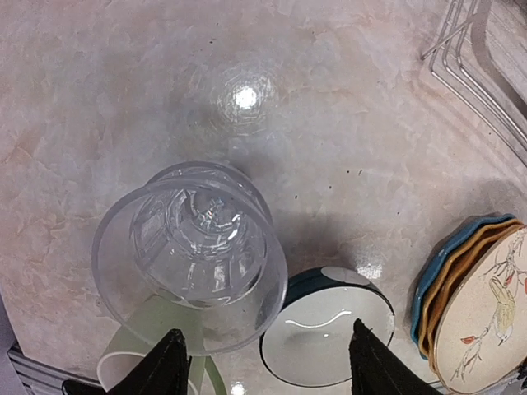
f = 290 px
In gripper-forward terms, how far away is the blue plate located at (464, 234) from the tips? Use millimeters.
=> 138mm
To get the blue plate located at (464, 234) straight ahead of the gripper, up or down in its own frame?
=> down
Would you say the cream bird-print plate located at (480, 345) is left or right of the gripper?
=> right
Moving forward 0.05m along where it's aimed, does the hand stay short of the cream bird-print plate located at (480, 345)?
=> yes
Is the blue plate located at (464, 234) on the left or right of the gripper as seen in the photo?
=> right
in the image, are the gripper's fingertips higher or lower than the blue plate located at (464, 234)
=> lower
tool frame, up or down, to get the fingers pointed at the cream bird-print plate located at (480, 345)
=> down
